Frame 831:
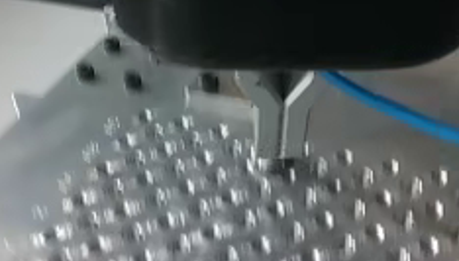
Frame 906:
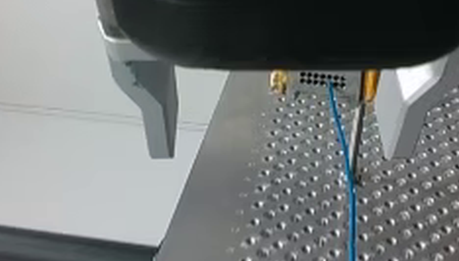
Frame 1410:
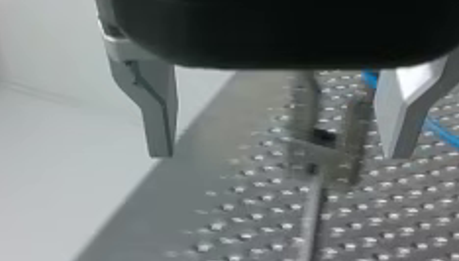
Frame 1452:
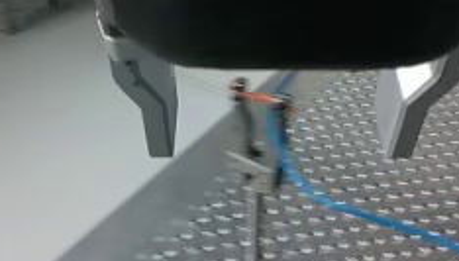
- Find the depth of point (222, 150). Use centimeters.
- 52.8 centimeters.
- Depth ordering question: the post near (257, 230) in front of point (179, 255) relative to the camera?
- Yes.
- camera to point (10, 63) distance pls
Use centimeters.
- 195.1 centimeters.
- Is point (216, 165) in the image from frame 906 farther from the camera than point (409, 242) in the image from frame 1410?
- Yes.
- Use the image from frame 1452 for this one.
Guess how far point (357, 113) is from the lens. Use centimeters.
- 57.4 centimeters.
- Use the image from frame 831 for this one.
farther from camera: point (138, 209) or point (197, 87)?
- Point (197, 87).
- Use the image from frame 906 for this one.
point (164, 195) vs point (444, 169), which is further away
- Point (164, 195).
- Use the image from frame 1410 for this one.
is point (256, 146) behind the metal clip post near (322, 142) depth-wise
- Yes.
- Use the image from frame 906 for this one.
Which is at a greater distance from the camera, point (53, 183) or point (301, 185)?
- Point (53, 183).
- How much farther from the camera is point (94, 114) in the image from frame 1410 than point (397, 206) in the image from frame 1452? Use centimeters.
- 122.3 centimeters.
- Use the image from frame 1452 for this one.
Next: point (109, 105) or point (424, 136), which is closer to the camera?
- Point (424, 136).
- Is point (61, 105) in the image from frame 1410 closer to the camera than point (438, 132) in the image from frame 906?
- No.
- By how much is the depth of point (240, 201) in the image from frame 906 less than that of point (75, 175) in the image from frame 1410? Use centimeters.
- 100.5 centimeters.
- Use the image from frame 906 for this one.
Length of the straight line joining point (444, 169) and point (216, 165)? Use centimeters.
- 19.1 centimeters.
